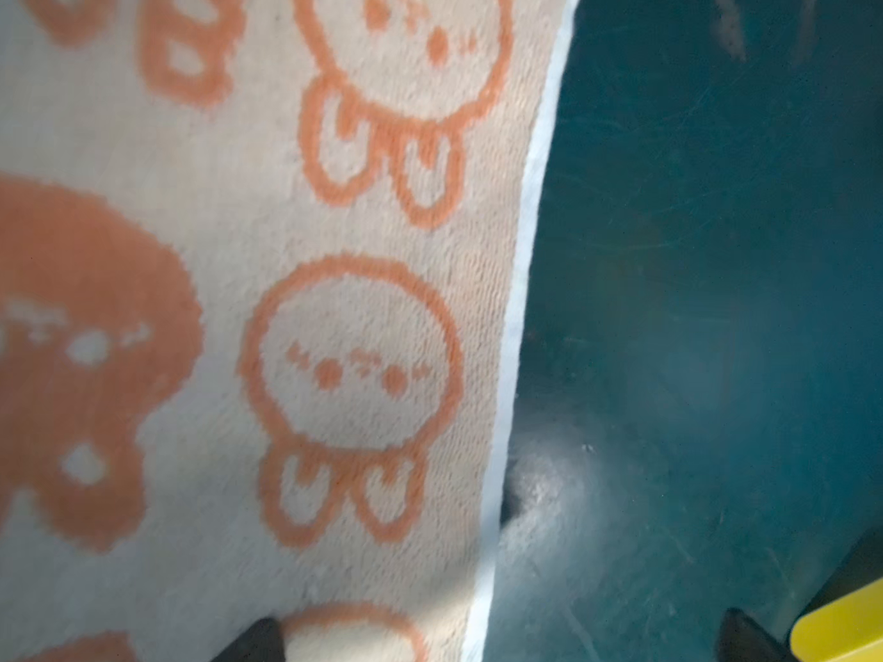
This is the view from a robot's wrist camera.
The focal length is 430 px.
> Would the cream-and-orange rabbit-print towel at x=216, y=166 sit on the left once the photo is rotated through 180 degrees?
no
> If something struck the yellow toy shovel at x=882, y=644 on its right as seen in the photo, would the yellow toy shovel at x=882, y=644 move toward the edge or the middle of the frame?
the middle
